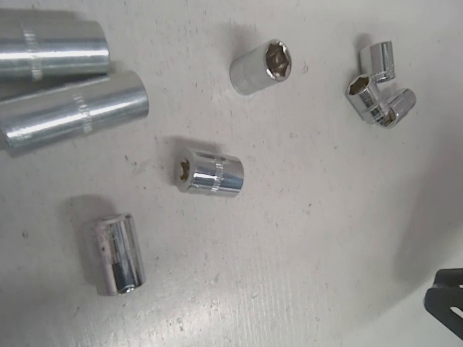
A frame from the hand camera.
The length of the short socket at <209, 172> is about 30 mm.
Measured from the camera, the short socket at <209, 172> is 142 mm away.
